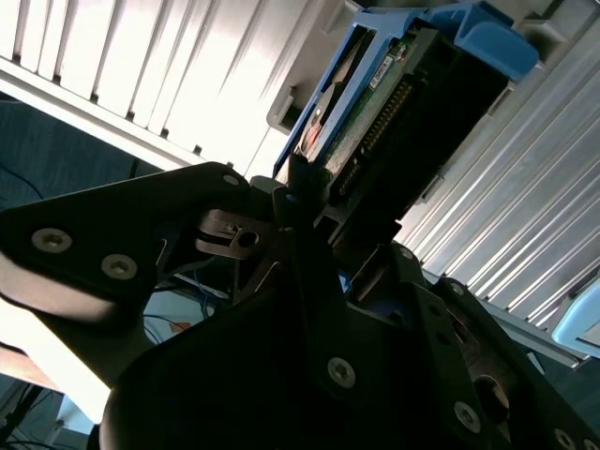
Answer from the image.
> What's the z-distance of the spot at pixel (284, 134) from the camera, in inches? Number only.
15.9
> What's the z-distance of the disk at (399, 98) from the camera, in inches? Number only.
4.2
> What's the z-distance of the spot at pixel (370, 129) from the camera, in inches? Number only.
4.5
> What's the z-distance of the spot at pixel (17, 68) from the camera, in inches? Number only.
14.9
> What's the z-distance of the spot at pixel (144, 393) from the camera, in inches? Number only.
2.2
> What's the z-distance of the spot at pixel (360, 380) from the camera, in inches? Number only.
2.7
